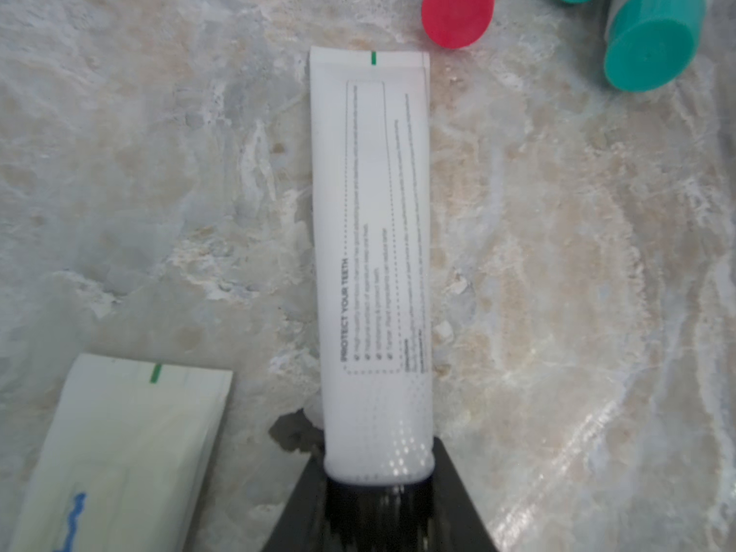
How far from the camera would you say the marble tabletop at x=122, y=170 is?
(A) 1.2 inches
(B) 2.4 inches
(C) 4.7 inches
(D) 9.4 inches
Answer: (C)
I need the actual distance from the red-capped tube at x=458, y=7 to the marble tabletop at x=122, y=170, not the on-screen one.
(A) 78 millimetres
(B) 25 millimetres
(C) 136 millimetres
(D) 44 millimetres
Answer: (C)
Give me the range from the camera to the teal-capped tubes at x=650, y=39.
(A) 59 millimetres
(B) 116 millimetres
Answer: (B)
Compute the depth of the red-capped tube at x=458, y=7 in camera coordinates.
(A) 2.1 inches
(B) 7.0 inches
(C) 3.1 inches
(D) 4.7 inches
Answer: (D)
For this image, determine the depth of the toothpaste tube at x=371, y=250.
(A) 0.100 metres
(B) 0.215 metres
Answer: (A)
